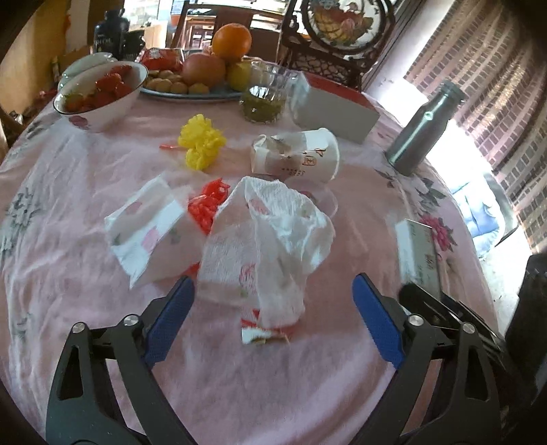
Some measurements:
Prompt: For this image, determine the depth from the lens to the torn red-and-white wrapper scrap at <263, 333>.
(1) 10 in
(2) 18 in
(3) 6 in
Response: (3)

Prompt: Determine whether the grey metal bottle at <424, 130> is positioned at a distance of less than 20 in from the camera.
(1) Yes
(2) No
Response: (1)

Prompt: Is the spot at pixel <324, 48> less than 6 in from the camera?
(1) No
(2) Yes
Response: (1)

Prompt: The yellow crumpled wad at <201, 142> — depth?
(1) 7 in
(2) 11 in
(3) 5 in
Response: (1)

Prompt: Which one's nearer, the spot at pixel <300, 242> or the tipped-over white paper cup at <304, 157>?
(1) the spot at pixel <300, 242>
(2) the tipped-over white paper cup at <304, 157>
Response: (1)

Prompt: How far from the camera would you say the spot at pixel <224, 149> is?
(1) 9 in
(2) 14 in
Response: (1)

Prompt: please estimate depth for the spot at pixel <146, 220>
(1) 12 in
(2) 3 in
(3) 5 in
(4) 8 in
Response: (3)

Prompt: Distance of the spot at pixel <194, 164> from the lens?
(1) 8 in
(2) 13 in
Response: (1)

